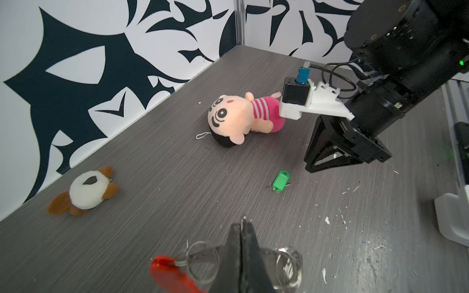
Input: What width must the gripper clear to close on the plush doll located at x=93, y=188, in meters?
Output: I'd say 0.064 m.
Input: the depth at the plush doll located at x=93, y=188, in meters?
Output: It's roughly 0.309 m from the lens.
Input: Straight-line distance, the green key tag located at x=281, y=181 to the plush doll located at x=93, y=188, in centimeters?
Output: Just about 36.0 cm.
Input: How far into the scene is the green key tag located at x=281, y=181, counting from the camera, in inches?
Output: It's 13.0 in away.
